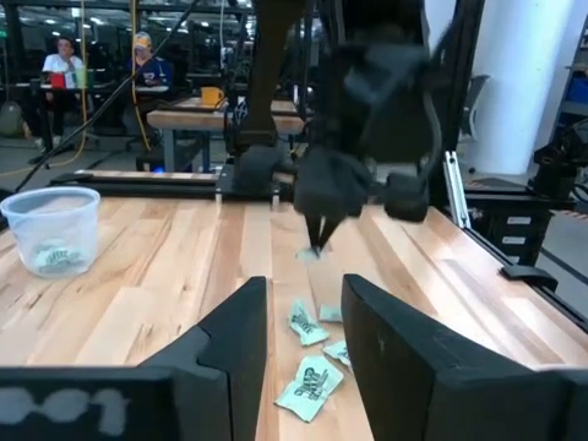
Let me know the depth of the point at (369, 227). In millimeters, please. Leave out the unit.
672
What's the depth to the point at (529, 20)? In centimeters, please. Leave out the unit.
335.9
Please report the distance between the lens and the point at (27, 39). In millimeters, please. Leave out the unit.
3654
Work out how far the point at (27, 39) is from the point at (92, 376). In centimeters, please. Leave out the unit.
476.0
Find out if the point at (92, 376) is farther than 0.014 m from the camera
yes
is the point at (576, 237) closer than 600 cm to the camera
yes
